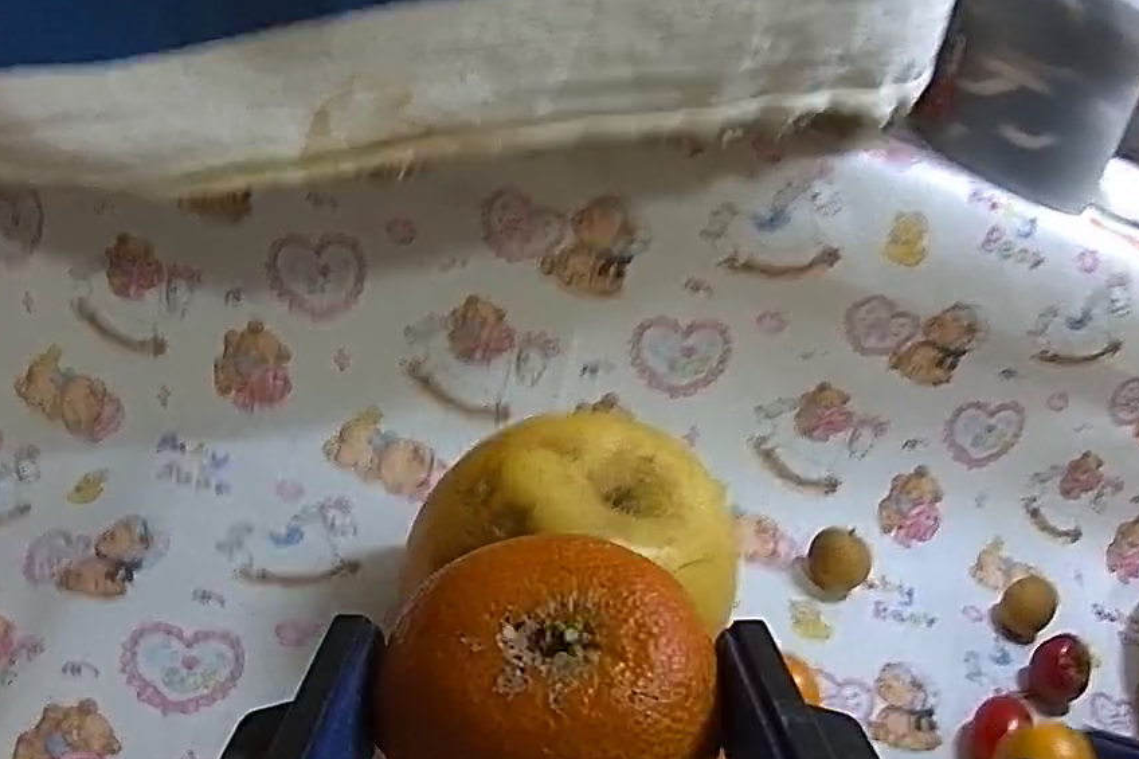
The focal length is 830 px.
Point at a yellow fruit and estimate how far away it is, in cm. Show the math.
Location: (601, 474)
Edges: (430, 494), (737, 532)
Span in pixels = √((737 - 430)² + (532 - 494)²) = 309 px
True span ≈ 8.0 cm
Depth = focal length × true span / span in pixels = 830 × 8.0 / 309 = 21.5 cm
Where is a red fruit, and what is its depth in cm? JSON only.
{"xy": [1056, 675], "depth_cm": 24.9}
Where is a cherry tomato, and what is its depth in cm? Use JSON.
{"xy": [997, 716], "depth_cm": 22.8}
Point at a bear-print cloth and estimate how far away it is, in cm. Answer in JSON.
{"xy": [34, 492], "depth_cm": 27.2}
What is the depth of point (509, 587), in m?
0.107
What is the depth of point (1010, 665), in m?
0.271
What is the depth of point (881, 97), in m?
0.222
